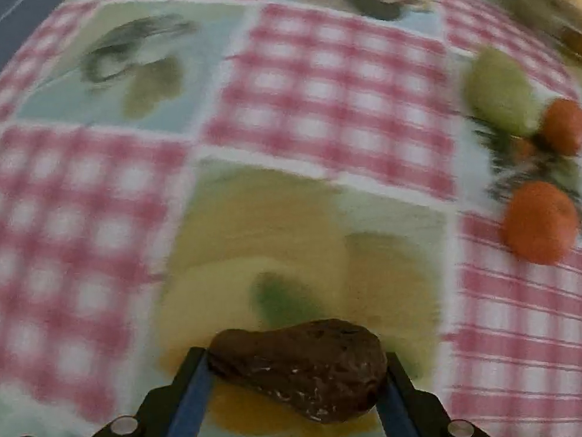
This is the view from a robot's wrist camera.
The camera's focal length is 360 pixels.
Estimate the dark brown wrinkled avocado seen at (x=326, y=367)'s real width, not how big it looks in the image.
0.028 meters

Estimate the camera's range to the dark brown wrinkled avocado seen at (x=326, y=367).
The depth is 0.102 meters.

